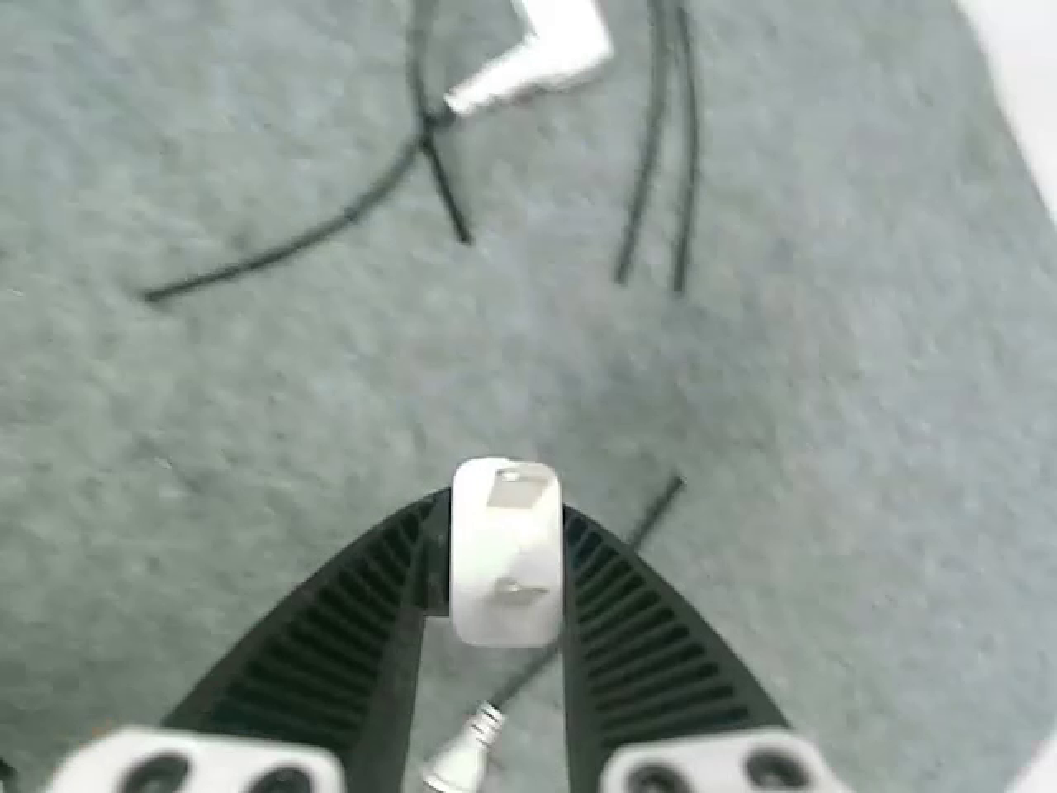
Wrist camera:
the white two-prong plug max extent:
0.03 m.
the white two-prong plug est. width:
0.02 m.
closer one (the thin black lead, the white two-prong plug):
The white two-prong plug.
